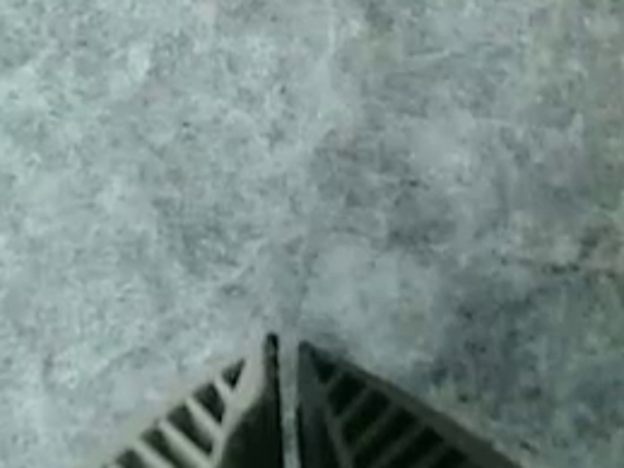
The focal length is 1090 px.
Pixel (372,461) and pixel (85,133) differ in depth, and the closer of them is pixel (372,461).
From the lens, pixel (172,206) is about 145mm away.
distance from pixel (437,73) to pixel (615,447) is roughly 52mm
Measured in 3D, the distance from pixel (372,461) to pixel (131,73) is 67mm.
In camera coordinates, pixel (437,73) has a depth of 142mm.
